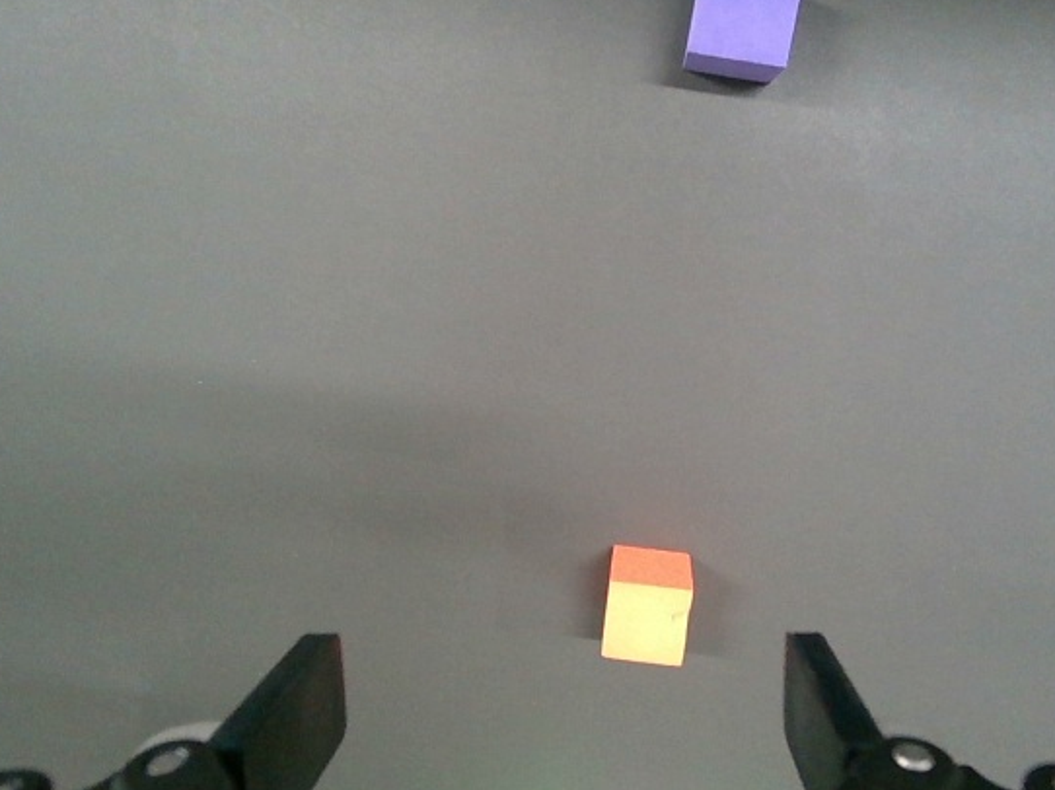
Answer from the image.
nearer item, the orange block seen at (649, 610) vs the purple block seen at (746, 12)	the purple block
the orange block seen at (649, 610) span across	6.0 cm
